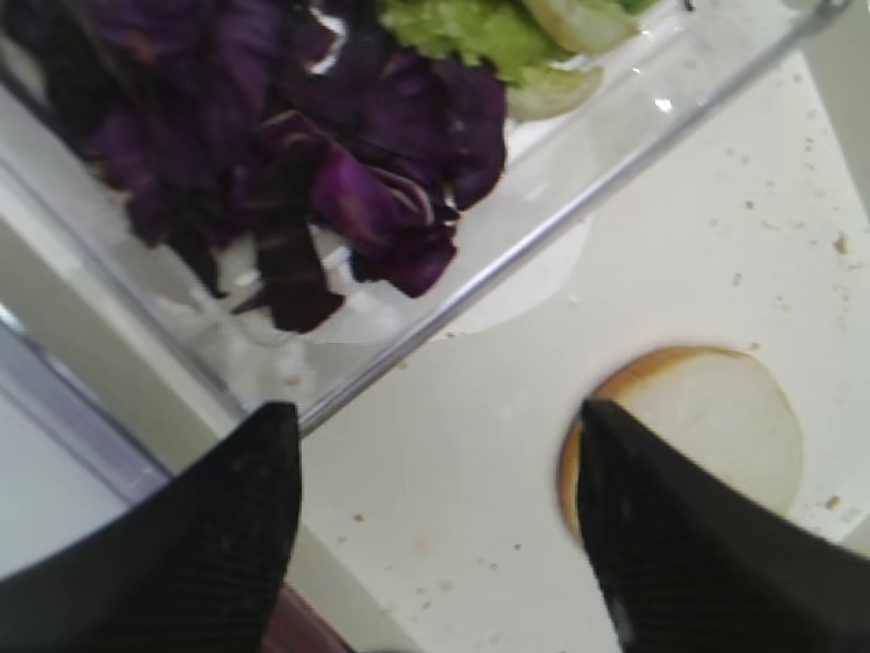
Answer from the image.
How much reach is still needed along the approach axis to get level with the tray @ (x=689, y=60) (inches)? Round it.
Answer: Ignoring sideways offset, the tray @ (x=689, y=60) is ahead of the fingertips along the approach axis by 5 in.
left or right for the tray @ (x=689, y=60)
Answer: With respect to the fingers, the tray @ (x=689, y=60) is located on the right.
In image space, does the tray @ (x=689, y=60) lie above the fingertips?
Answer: Yes.
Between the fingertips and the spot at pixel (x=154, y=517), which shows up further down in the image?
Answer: In the image, the spot at pixel (x=154, y=517) appears further down.
